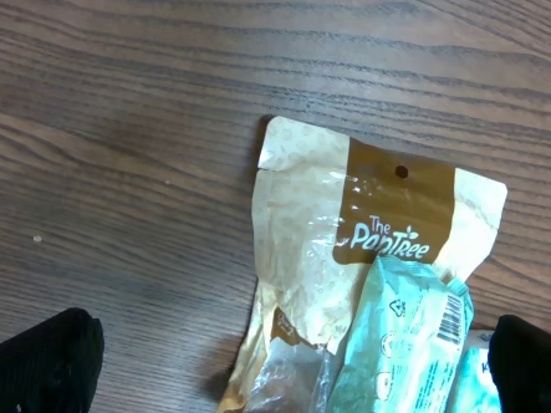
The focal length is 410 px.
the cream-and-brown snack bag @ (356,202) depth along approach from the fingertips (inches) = 4.2
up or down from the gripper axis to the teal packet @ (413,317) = down
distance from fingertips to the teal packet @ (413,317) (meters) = 0.126
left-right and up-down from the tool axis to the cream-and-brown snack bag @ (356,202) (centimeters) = right 3.2, down 2.1
